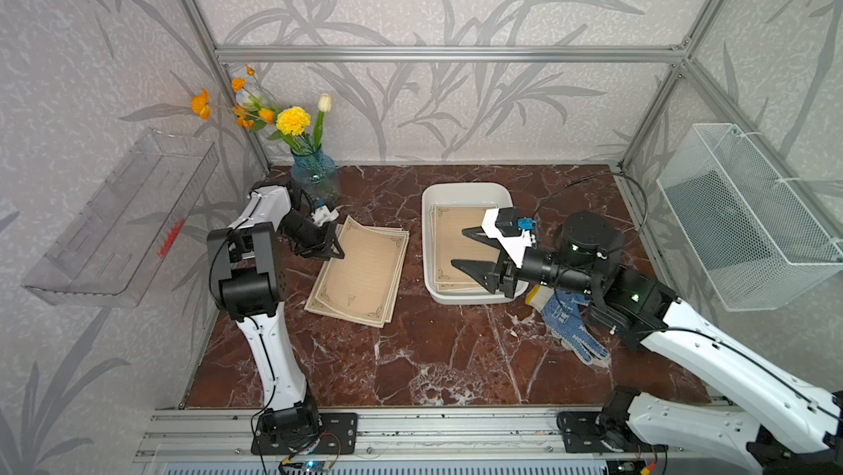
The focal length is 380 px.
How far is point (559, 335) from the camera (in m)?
0.87
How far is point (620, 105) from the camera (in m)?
1.11
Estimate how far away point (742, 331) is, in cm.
82.7
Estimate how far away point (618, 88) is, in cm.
107.2
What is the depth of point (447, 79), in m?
1.05
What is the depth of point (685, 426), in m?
0.55
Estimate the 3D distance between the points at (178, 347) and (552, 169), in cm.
112.3
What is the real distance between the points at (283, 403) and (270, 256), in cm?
27.0
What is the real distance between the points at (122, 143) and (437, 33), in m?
0.71
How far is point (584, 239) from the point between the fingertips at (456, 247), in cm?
20.3
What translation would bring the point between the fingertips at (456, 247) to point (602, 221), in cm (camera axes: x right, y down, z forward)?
17.8, -4.8, -12.0
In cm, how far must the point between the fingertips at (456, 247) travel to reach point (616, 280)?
23.1
